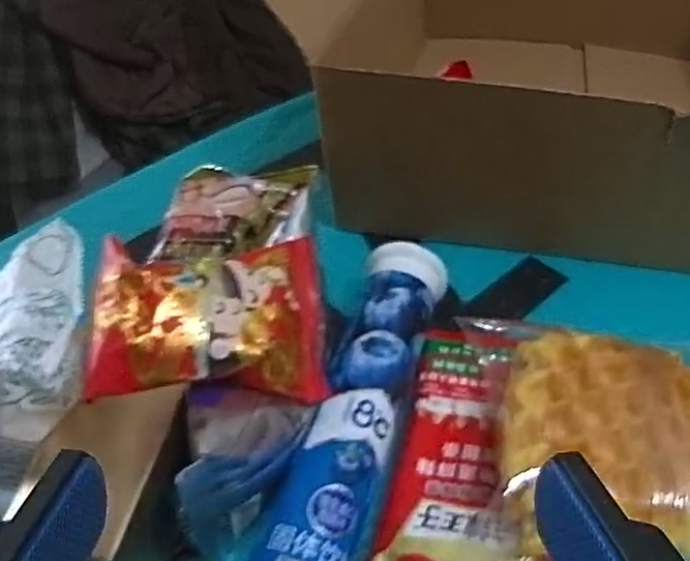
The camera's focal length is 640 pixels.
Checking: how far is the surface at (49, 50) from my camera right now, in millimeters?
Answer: Estimated at 685 mm.
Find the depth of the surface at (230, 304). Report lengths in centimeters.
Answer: Close to 17.6 cm.
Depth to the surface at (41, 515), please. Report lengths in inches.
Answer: The depth is 3.5 in.
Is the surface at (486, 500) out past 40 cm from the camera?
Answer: Nope.
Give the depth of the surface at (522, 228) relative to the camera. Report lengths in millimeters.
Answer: Estimated at 271 mm.
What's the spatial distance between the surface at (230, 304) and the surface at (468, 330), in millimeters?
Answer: Approximately 103 mm.
